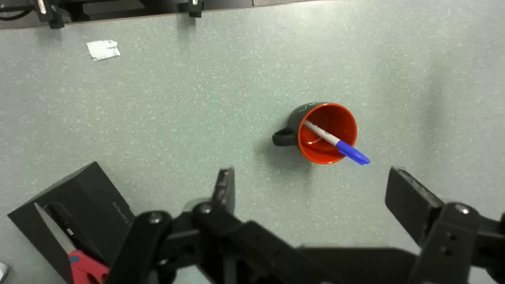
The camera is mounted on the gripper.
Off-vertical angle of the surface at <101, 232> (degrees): 87 degrees
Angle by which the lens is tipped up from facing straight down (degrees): 17 degrees
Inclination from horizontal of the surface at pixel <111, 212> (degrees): 89 degrees
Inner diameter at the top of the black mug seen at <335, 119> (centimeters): 8cm
